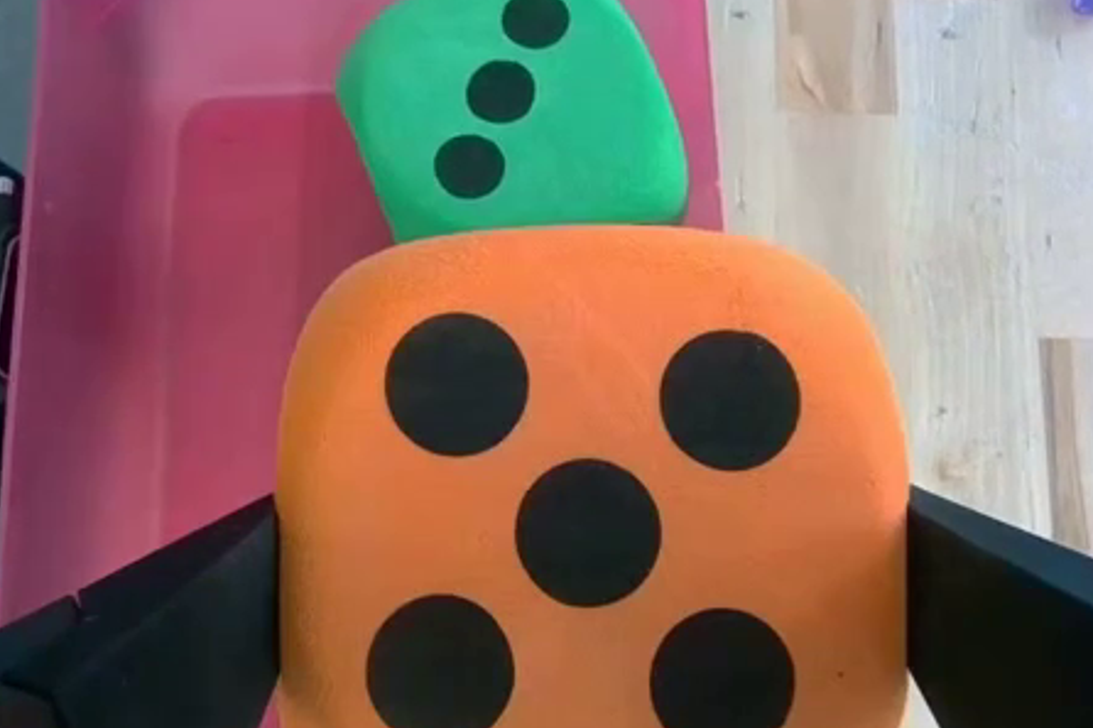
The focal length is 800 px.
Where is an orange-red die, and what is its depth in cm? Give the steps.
Location: (594, 489)
Edges: (283, 535), (903, 535)
Size in pixels = 903 - 283 = 620 px
True size ≈ 7.5 cm
Depth = focal length * true size / size in pixels = 800 * 7.5 / 620 = 9.7 cm
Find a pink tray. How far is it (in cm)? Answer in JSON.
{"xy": [202, 209], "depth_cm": 27.8}
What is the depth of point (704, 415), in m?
0.097
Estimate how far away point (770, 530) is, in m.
0.096
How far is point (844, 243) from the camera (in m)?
0.275
